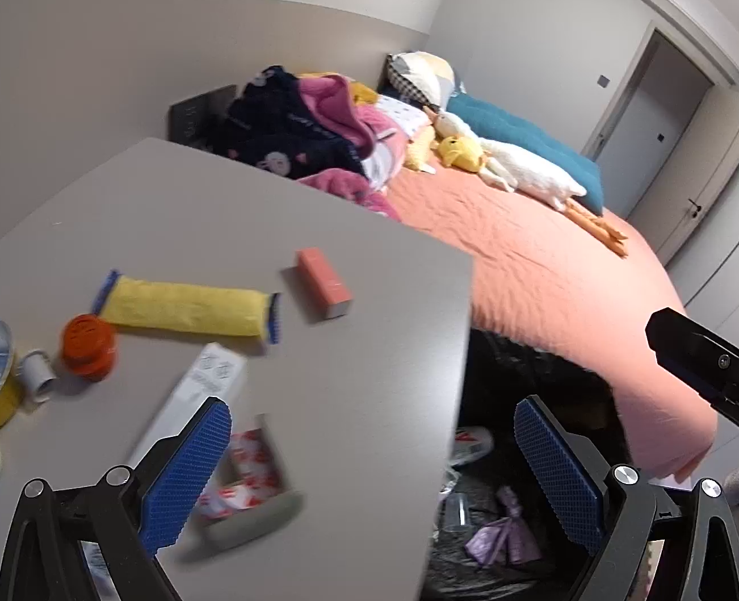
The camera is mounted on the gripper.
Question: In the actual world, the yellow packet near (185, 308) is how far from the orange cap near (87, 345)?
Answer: 7.9 cm

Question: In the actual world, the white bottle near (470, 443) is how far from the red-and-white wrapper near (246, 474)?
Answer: 44.5 cm

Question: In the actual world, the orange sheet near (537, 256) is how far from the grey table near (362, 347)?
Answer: 98.7 cm

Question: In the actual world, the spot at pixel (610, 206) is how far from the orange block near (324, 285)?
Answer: 448.6 cm

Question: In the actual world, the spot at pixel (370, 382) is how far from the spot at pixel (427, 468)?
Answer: 7.5 cm

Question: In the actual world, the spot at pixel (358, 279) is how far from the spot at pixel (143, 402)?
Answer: 21.1 cm

